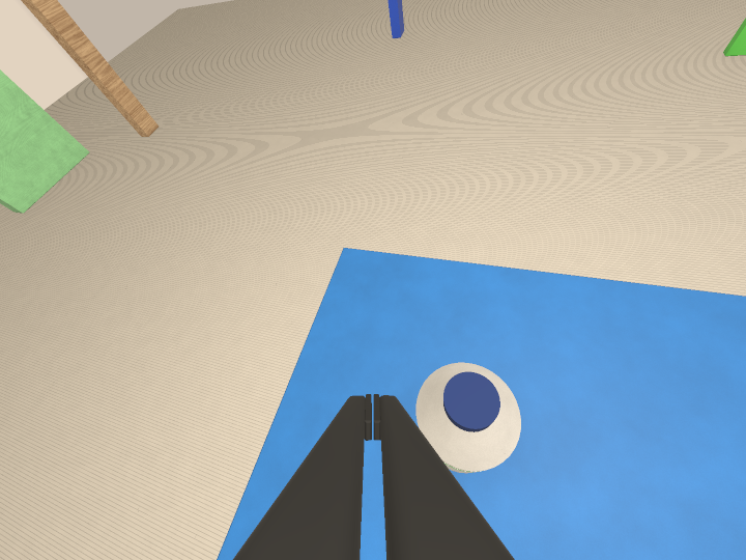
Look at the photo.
Prompt: tool tip to the bottle at (469, 414), distance please
Report lengths in millimeters. Answer in JSON.
Response: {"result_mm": 80}

Prompt: sideways move needed to align with the surface at (258, 478)? Report lengths in millimeters. Answer in JSON. Count right as positive.
Response: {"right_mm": -107}

Prompt: Relative to the gripper, how far over to the left or right is the surface at (353, 252)? Report lengths in millimeters. Answer in JSON. Positive means right.
Response: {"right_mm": -24}

Prompt: distance from fingertips to the surface at (552, 450)? Report lengths in millimeters. Answer in JSON.
Response: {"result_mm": 234}

Prompt: wrist cam says up or down from the tool axis for the surface at (353, 252)? Answer in JSON.
Response: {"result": "up"}

Prompt: Tool tip moves 100 millimeters along its heading. Still short of the surface at (353, 252) afterwards? Answer in JSON.
Response: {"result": true}

Prompt: How far should the fingers shift up or down, in the wrist frame, to be in line with the surface at (258, 478)? Report lengths in millimeters. Answer in JSON. Count up as positive.
Response: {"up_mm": -157}

Prompt: Report the distance the surface at (258, 478) lies ahead of the fingertips along the gripper's heading. Report lengths in millimeters. Answer in JSON.
Response: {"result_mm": 167}

